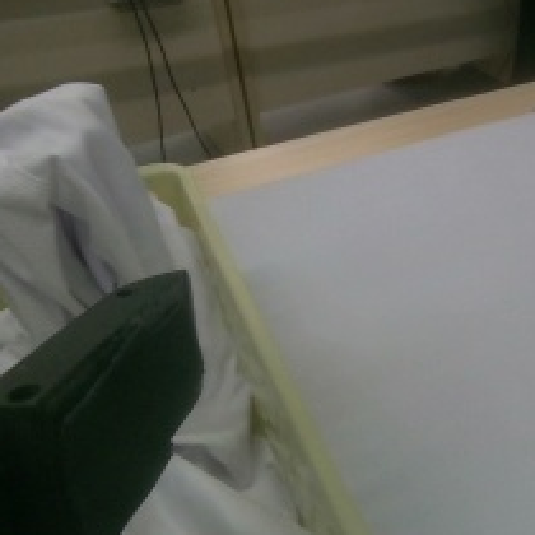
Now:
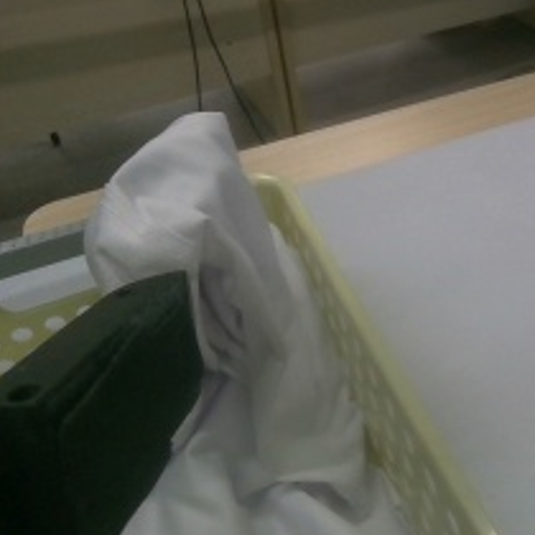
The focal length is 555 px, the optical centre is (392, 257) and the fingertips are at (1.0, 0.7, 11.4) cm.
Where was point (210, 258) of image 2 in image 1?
[63, 199]
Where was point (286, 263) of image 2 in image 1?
[175, 238]
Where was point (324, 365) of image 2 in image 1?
[210, 336]
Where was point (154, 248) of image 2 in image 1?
[3, 185]
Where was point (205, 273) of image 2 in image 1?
[73, 225]
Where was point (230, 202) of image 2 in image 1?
[97, 160]
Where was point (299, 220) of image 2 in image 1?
[192, 203]
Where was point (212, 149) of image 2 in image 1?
[83, 112]
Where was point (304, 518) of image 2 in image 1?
[176, 480]
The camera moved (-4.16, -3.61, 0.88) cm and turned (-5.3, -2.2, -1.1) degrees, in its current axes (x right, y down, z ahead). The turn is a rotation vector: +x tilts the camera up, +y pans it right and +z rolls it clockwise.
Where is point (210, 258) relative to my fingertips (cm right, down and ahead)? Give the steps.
In image 1: (63, 199)
Lens distortion: small
Without the rotation = (63, 199) rotated by (5.3, 2.2, 1.1) degrees = (88, 142)
Parallax in x = 88 − 210 = -122 px
Pixels from centre = 88 − 392 = -304 px
Depth = (focal length × move right − pixels from centre × move ahead) ÷ parallax = (555 × (-4.16) − (-304) × 0.88) ÷ (-122) = (-2308.8 − (-267.52)) ÷ (-122) = -2041.28 ÷ (-122) = 16.7 cm
Right of the camera = (x − centre x) × depth ÷ focal length = (210 − 392) × 16.7 ÷ 555 = -5.5 cm
Down from the camera = (y − centre y) × depth ÷ focal length = (258 − 257) × 16.7 ÷ 555 = 0.0 cm
From the fingertips = (right, down, depth) − fingertips = (-5.5, 0.0, 16.7) − (1.0, 0.7, 11.4) = (-6.5, -0.7, 5.3) cm
Between the fingers? no
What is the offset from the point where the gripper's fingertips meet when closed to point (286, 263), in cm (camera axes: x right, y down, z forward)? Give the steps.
In image 1: (175, 238)
Lens distortion: small
Without the rotation = (175, 238) rotated by (5.3, 2.2, 1.1) degrees = (199, 183)
Parallax in x = 199 − 286 = -87 px
Pixels from centre = 199 − 392 = -193 px
Depth = (focal length × move right − pixels from centre × move ahead) ÷ parallax = (555 × (-4.16) − (-193) × 0.88) ÷ (-87) = (-2308.8 − (-169.84)) ÷ (-87) = -2138.96 ÷ (-87) = 24.6 cm
Right of the camera = (x − centre x) × depth ÷ focal length = (286 − 392) × 24.6 ÷ 555 = -4.7 cm
Down from the camera = (y − centre y) × depth ÷ focal length = (263 − 257) × 24.6 ÷ 555 = 0.3 cm
From the fingertips = (right, down, depth) − fingertips = (-4.7, 0.3, 24.6) − (1.0, 0.7, 11.4) = (-5.7, -0.4, 13.2) cm
Between the fingers? no
